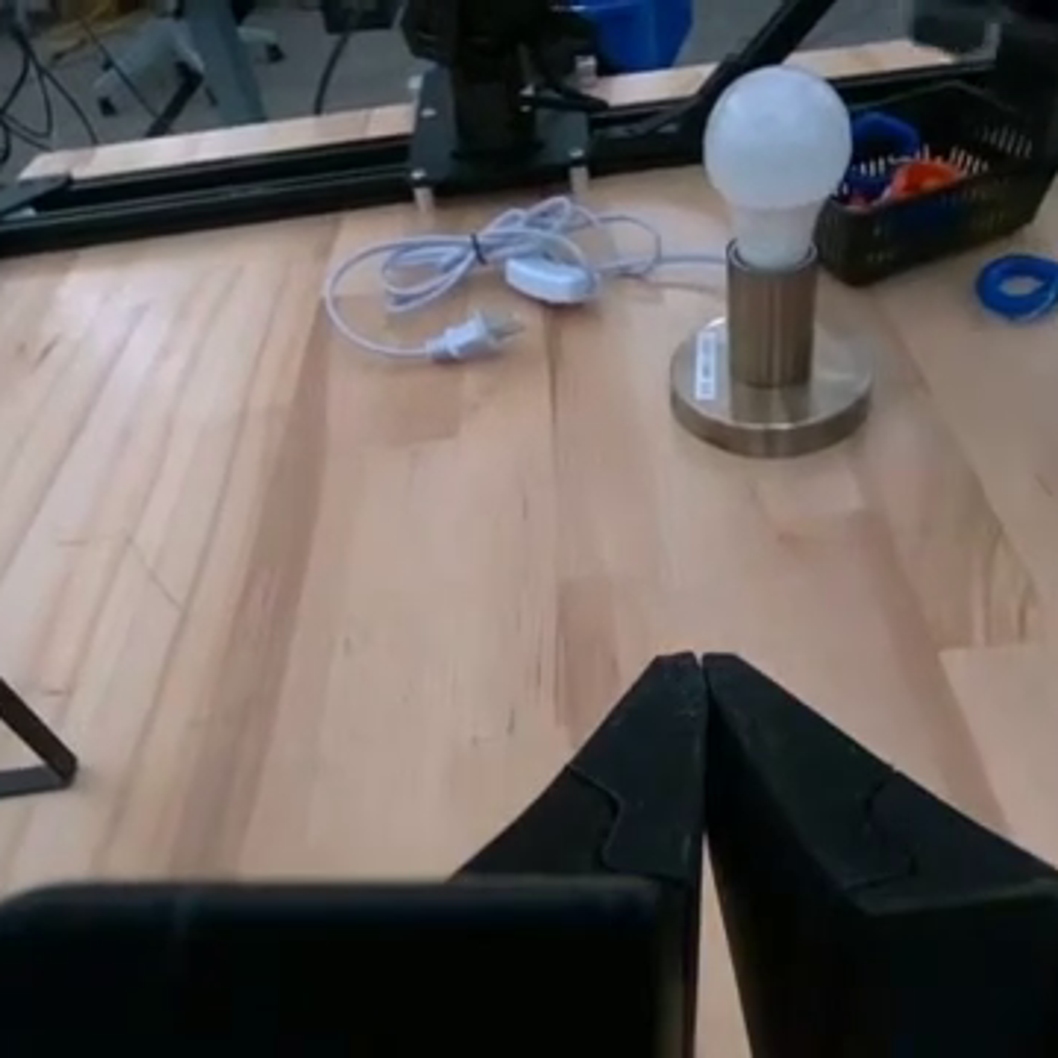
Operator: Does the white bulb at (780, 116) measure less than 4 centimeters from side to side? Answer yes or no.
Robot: no
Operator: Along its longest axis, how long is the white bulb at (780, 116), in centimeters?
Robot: 7.9 centimeters, roughly.
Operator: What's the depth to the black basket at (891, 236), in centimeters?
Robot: About 51.6 centimeters.
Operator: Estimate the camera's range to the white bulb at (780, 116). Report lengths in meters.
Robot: That's 0.370 meters.
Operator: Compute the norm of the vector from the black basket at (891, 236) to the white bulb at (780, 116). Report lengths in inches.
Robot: I get 6.7 inches.
